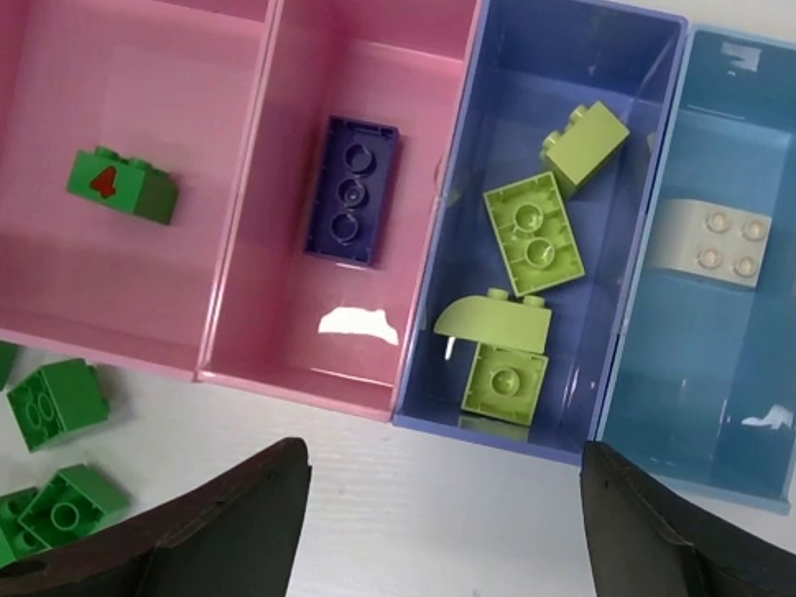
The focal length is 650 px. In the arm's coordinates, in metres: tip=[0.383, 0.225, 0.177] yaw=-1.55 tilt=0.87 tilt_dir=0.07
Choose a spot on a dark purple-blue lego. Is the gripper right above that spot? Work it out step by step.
Dark purple-blue lego: pixel (362, 148)
Where the gripper would land: (466, 425)
Offset right in the image: about -0.051 m
Offset up in the image: about 0.120 m
Image right, in the arm's axes = (cos(yaw), sin(yaw)) = (cos(-1.55), sin(-1.55)) = (0.021, -1.000)
Image up, in the arm's axes = (-sin(yaw), cos(yaw)) = (1.000, 0.021)
Move = offset right * image right + offset up * image up = -0.051 * (0.021, -1.000) + 0.120 * (1.000, 0.021) = (0.119, 0.054) m
Target = tip + move = (0.383, 0.225) + (0.119, 0.054) = (0.502, 0.279) m
Distance to move = sqrt(0.119^2 + 0.054^2) = 0.131 m
Lined up (within 0.02 m)? 0.131 >= 0.02, so no
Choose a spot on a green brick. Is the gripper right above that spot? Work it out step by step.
Green brick: pixel (60, 402)
Where the gripper would land: (466, 425)
Offset right in the image: about -0.182 m
Offset up in the image: about 0.006 m
Image right, in the arm's axes = (cos(yaw), sin(yaw)) = (cos(-1.55), sin(-1.55)) = (0.021, -1.000)
Image up, in the arm's axes = (-sin(yaw), cos(yaw)) = (1.000, 0.021)
Move = offset right * image right + offset up * image up = -0.182 * (0.021, -1.000) + 0.006 * (1.000, 0.021) = (0.002, 0.182) m
Target = tip + move = (0.383, 0.225) + (0.002, 0.182) = (0.385, 0.407) m
Distance to move = sqrt(0.002^2 + 0.182^2) = 0.182 m
Lined up (within 0.02 m)? 0.182 >= 0.02, so no
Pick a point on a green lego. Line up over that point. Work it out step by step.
Green lego: pixel (107, 180)
Where the gripper would land: (466, 425)
Offset right in the image: about -0.157 m
Offset up in the image: about 0.101 m
Image right, in the arm's axes = (cos(yaw), sin(yaw)) = (cos(-1.55), sin(-1.55)) = (0.021, -1.000)
Image up, in the arm's axes = (-sin(yaw), cos(yaw)) = (1.000, 0.021)
Move = offset right * image right + offset up * image up = -0.157 * (0.021, -1.000) + 0.101 * (1.000, 0.021) = (0.098, 0.159) m
Target = tip + move = (0.383, 0.225) + (0.098, 0.159) = (0.481, 0.384) m
Distance to move = sqrt(0.098^2 + 0.159^2) = 0.187 m
Already lined up (within 0.02 m)? 0.187 >= 0.02, so no
